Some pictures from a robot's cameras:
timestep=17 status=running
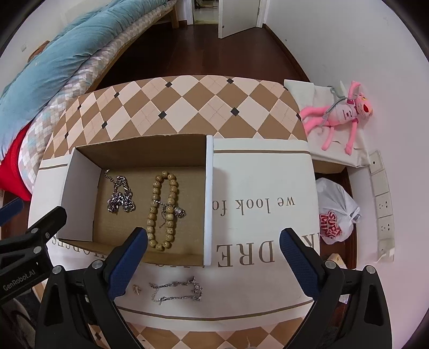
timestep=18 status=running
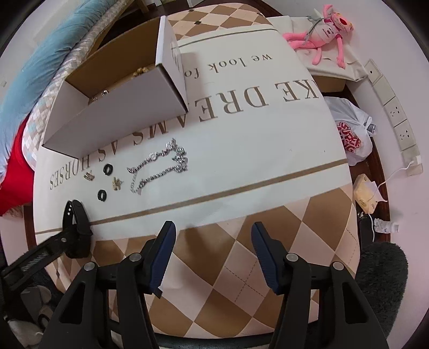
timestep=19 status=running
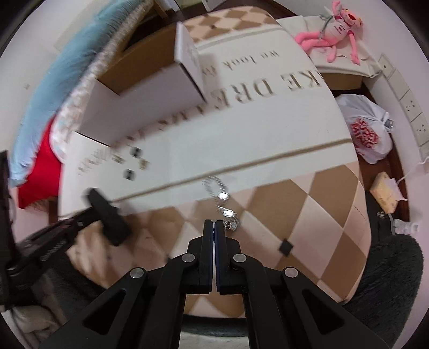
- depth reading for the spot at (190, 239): 16.4 cm
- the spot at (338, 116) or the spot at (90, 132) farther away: the spot at (90, 132)
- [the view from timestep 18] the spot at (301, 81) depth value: 14.7 cm
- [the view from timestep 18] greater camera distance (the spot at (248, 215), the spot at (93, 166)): the spot at (93, 166)
